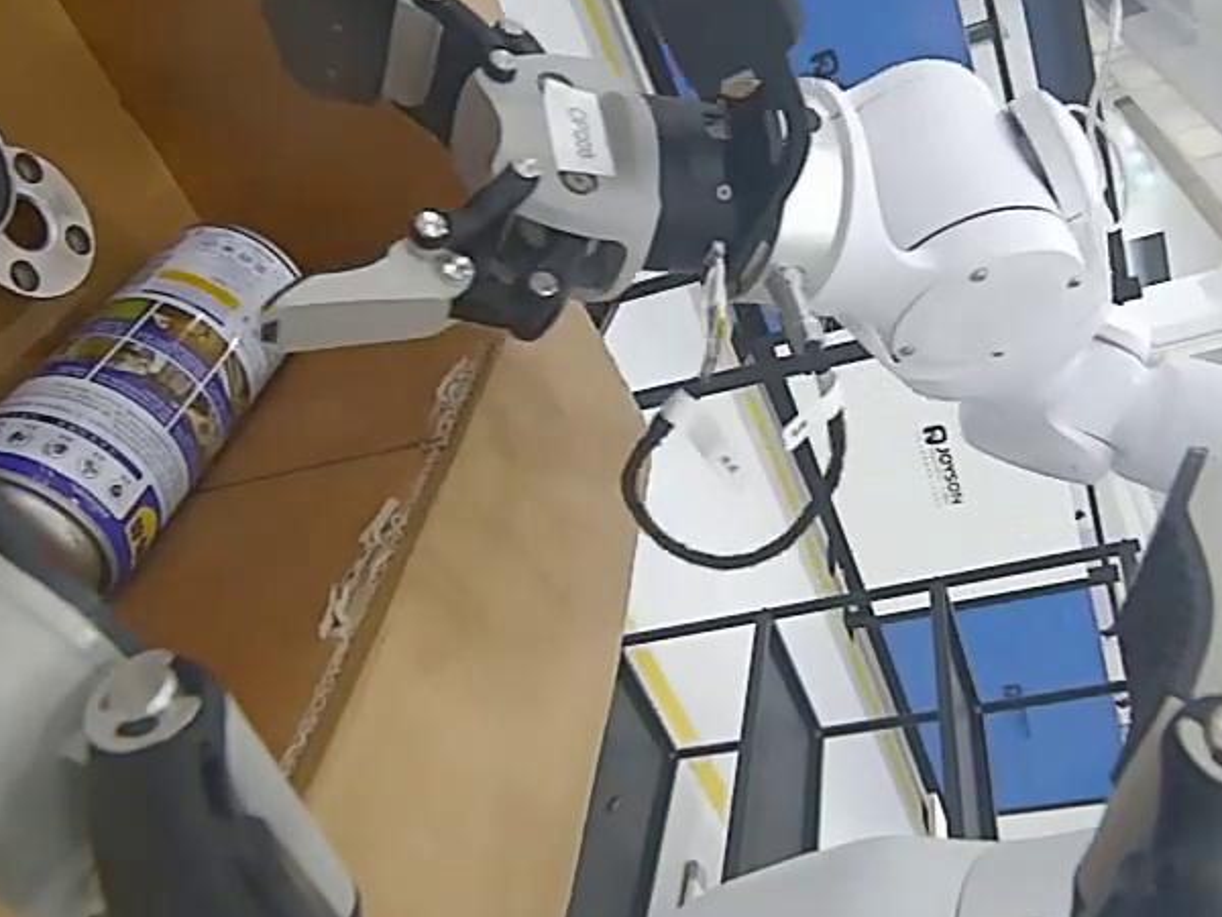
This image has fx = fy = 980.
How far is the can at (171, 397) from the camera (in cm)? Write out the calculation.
Physical size ~ 6.4 cm
Opposite edges: (83, 321), (225, 443)
Size in the image = sqrt((225 - 83)**2 + (443 - 321)**2) = 187 px
Distance = focal length * physical size / size in the image = 980 * 6.4 / 187 = 33.5 cm
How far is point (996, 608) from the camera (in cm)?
367.3
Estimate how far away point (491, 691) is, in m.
0.31
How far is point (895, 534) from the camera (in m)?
3.90
